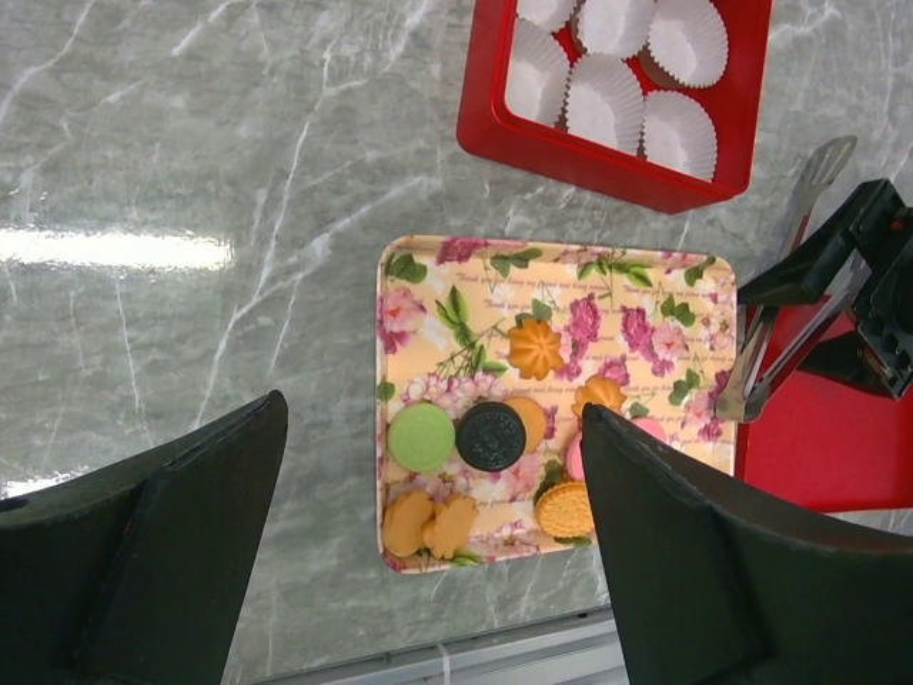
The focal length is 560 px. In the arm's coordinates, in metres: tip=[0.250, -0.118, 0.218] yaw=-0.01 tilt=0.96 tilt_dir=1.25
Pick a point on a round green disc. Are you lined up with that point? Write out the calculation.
Round green disc: at (422, 434)
Spot straight below the gripper: (311, 379)
Error right in the picture ≈ 0.068 m
Error up in the picture ≈ -0.035 m
Picture right, in the arm's axes = (cos(yaw), sin(yaw)) = (cos(-0.01), sin(-0.01)) = (1.000, -0.010)
Picture up, in the arm's axes = (-sin(yaw), cos(yaw)) = (0.010, 1.000)
Move = error right × picture right + error up × picture up = 0.068 × (1.000, -0.010) + (-0.035) × (0.010, 1.000) = (0.068, -0.036) m
Goal = tip + move = (0.250, -0.118) + (0.068, -0.036) = (0.318, -0.154) m
Distance to move = √(0.068² + (-0.036)²) = 0.077 m
Lined up (within 0.02 m)? 0.077 ≥ 0.02, so no
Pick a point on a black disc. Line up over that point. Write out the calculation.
Black disc: at (490, 428)
Spot straight below the gripper: (311, 379)
Error right in the picture ≈ 0.109 m
Error up in the picture ≈ -0.032 m
Picture right, in the arm's axes = (cos(yaw), sin(yaw)) = (cos(-0.01), sin(-0.01)) = (1.000, -0.010)
Picture up, in the arm's axes = (-sin(yaw), cos(yaw)) = (0.010, 1.000)
Move = error right × picture right + error up × picture up = 0.109 × (1.000, -0.010) + (-0.032) × (0.010, 1.000) = (0.109, -0.033) m
Goal = tip + move = (0.250, -0.118) + (0.109, -0.033) = (0.359, -0.151) m
Distance to move = √(0.109² + (-0.033)²) = 0.114 m
Lined up before moving (within 0.02 m)? 0.114 ≥ 0.02, so no
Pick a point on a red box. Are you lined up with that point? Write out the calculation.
Red box: at (490, 132)
Spot straight below the gripper: (311, 379)
Error right in the picture ≈ 0.097 m
Error up in the picture ≈ 0.150 m
Picture right, in the arm's axes = (cos(yaw), sin(yaw)) = (cos(-0.01), sin(-0.01)) = (1.000, -0.010)
Picture up, in the arm's axes = (-sin(yaw), cos(yaw)) = (0.010, 1.000)
Move = error right × picture right + error up × picture up = 0.097 × (1.000, -0.010) + 0.150 × (0.010, 1.000) = (0.099, 0.149) m
Goal = tip + move = (0.250, -0.118) + (0.099, 0.149) = (0.349, 0.031) m
Distance to move = √(0.099² + 0.149²) = 0.179 m
Lined up (within 0.02 m)? 0.179 ≥ 0.02, so no
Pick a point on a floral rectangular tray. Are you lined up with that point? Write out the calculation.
Floral rectangular tray: at (645, 320)
Spot straight below the gripper: (311, 379)
Error right in the picture ≈ 0.249 m
Error up in the picture ≈ 0.043 m
Picture right, in the arm's axes = (cos(yaw), sin(yaw)) = (cos(-0.01), sin(-0.01)) = (1.000, -0.010)
Picture up, in the arm's axes = (-sin(yaw), cos(yaw)) = (0.010, 1.000)
Move = error right × picture right + error up × picture up = 0.249 × (1.000, -0.010) + 0.043 × (0.010, 1.000) = (0.249, 0.041) m
Goal = tip + move = (0.250, -0.118) + (0.249, 0.041) = (0.499, -0.077) m
Distance to move = √(0.249² + 0.041²) = 0.252 m
Lined up (within 0.02 m)? 0.252 ≥ 0.02, so no
